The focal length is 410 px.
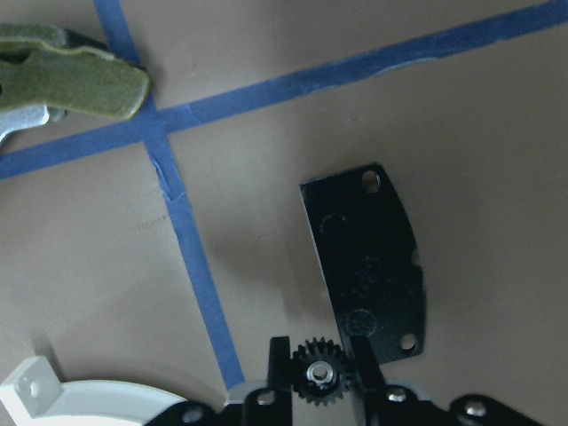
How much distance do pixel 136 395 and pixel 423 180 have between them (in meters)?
0.162

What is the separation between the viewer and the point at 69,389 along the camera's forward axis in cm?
19.2

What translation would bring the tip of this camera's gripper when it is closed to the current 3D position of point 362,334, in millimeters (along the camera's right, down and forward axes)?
(21, -5, 21)

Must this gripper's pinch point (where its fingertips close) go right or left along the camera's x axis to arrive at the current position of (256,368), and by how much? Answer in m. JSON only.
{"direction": "left", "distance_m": 0.026}

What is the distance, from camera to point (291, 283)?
18.7 cm

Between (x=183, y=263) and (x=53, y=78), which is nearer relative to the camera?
(x=53, y=78)

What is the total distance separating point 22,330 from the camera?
7.54 inches

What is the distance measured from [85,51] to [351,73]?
98mm

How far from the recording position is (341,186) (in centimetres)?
16.8

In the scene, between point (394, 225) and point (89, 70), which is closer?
point (89, 70)

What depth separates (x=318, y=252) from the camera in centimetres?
17.3

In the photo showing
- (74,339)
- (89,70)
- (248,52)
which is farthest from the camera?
(74,339)

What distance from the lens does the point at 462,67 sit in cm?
16.6

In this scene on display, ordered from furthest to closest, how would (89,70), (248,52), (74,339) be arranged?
(74,339) → (248,52) → (89,70)

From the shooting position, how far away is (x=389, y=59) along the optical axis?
16.6 cm

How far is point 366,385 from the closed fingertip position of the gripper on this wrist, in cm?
4.2

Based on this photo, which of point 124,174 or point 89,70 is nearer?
point 89,70

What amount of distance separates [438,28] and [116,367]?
207 millimetres

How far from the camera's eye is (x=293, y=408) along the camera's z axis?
0.108 metres

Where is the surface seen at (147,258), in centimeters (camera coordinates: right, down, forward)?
(-6.2, 2.0, 18.4)

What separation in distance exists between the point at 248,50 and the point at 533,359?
19.2 cm

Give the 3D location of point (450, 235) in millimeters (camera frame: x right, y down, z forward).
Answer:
(73, 9, 182)

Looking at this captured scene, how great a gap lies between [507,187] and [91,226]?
18.1 centimetres

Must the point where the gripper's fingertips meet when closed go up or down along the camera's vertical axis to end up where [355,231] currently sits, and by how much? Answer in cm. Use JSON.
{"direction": "up", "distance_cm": 5.1}

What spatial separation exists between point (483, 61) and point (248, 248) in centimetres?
12.4

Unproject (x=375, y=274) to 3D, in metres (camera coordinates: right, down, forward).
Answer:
(0.038, 0.026, 0.175)

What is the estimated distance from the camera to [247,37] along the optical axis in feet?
0.538
